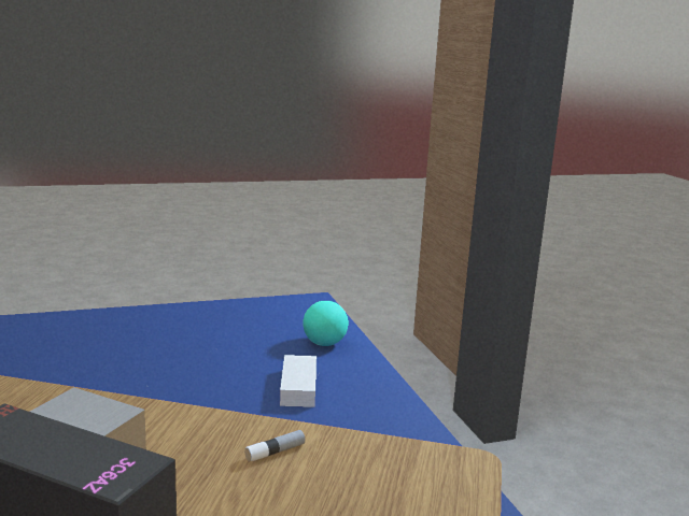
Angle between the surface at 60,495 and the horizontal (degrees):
90
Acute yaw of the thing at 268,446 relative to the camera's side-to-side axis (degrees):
36
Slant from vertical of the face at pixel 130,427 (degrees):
1
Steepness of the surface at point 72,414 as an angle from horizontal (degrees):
0
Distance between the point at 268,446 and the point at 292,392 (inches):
3.1
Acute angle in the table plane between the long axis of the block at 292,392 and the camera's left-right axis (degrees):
89
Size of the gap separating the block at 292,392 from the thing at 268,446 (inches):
2.1
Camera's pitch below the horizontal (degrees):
18
